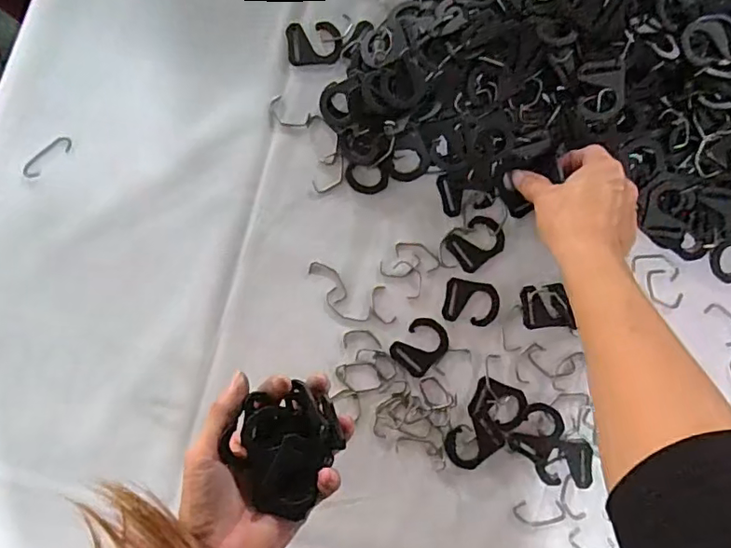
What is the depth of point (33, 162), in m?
0.43
